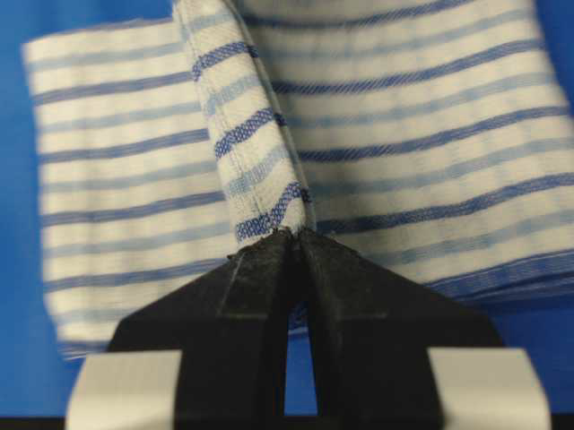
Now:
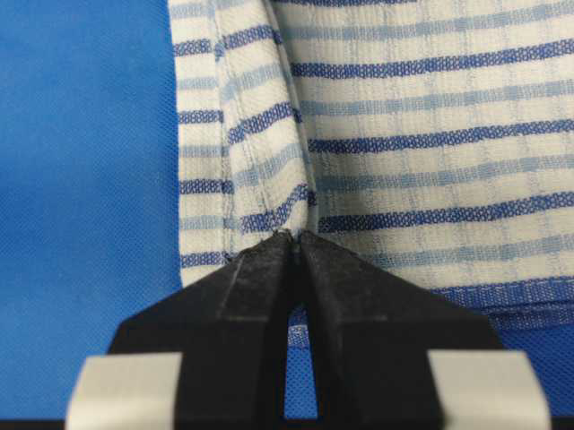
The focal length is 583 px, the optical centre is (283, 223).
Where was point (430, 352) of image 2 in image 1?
on the gripper
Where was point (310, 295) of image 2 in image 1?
on the gripper
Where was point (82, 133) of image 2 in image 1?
out of view
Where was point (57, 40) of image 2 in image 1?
out of view
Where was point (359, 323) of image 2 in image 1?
on the gripper
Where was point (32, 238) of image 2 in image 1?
out of view
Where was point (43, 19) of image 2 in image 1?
out of view
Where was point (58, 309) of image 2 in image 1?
out of view
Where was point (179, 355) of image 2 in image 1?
on the gripper
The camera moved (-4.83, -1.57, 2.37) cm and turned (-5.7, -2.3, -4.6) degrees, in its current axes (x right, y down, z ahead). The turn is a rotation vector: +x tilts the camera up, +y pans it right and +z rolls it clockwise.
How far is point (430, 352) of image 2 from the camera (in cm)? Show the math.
Match in image 1: it moves with the camera, so can't triangulate
Depth by eye ≈ 7.8 cm
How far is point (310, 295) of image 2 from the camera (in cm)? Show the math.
Match in image 1: it moves with the camera, so can't triangulate
Depth by eye ≈ 12.6 cm
